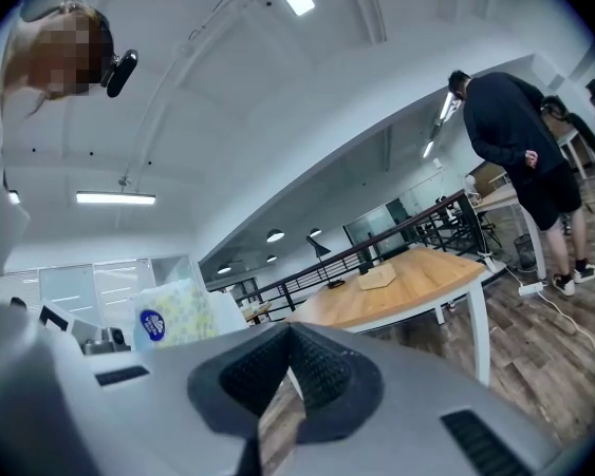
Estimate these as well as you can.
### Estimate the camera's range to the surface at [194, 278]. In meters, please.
3.12 metres

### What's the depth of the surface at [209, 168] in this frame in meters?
3.01 metres

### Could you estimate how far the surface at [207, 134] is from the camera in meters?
2.35 metres

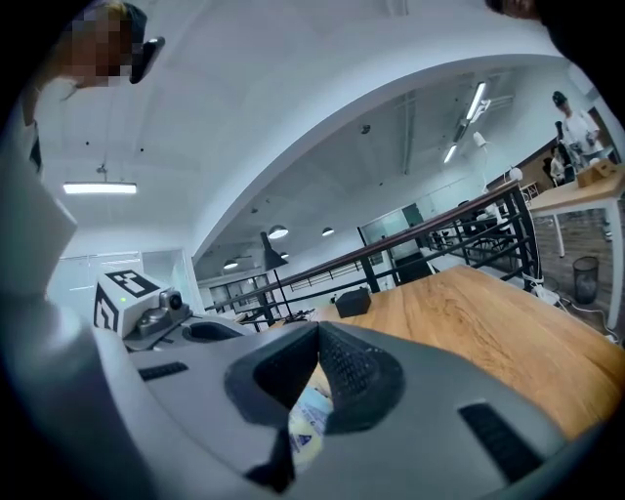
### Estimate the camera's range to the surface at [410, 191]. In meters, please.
5.41 metres

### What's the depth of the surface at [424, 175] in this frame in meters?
5.01 metres

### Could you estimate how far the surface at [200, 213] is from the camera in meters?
2.47 metres

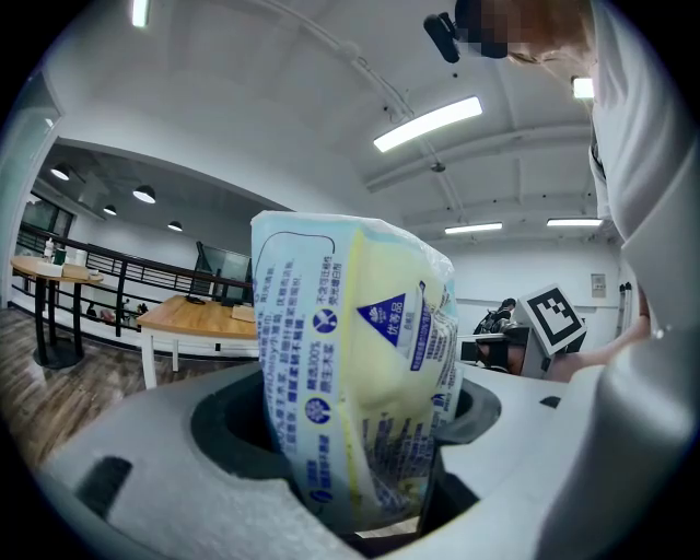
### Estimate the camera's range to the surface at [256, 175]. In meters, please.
1.83 metres

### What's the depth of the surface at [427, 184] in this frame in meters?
3.04 metres

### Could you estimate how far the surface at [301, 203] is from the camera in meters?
2.32 metres

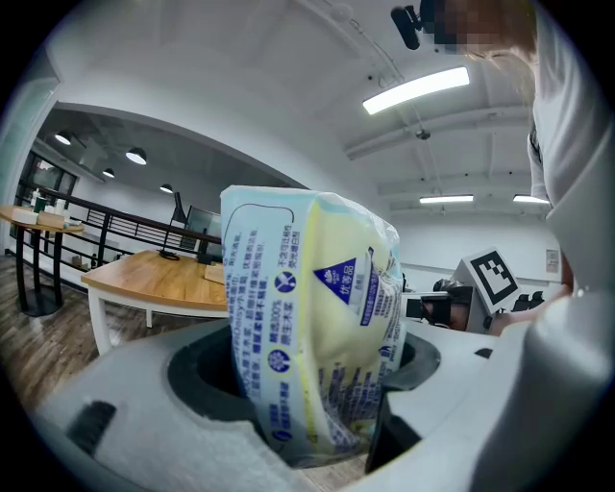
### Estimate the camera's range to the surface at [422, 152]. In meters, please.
2.21 metres

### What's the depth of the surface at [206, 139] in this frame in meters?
1.35 metres

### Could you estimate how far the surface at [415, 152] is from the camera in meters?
2.35 metres

